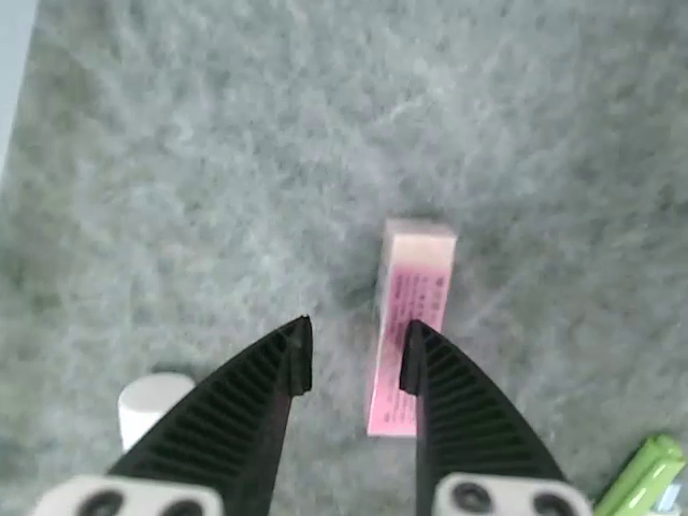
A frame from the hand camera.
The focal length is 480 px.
Is it the point at [384, 479] or the small pink rectangular eraser at [414, 312] that's farther from the camera?
Answer: the point at [384, 479]
In this photo, does the point at [631, 117] lie less than 2 inches from the point the shot was taken from? (yes/no)
Answer: no
Let me know the depth of the point at [232, 116]. Give it in inches. Round it.
Answer: approx. 5 inches
Please tell me the depth of the point at [442, 134] as seen from the camera. Give it in inches. Round it.
Answer: approx. 5 inches
How far does the camera sit from the point at [628, 242] (inches)? Round it.
Answer: approx. 5 inches
